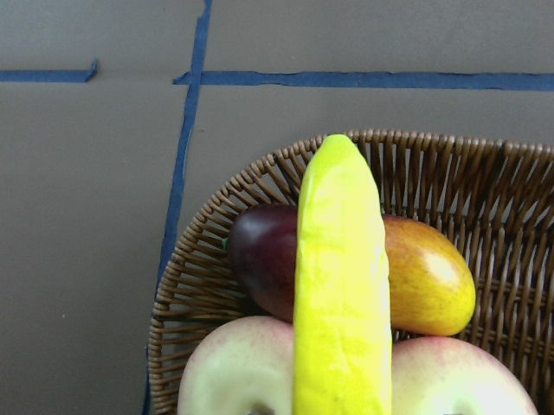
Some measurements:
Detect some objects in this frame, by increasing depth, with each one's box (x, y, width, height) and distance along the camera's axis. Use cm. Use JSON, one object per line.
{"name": "yellow banana", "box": [293, 135, 99, 280], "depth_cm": 13.2}
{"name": "pale red apple", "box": [392, 336, 146, 79], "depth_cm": 15.7}
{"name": "yellow mango", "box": [384, 215, 92, 120], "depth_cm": 17.1}
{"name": "pale red apple", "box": [177, 316, 116, 99], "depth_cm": 17.2}
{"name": "brown wicker basket", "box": [149, 130, 405, 285], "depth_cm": 20.2}

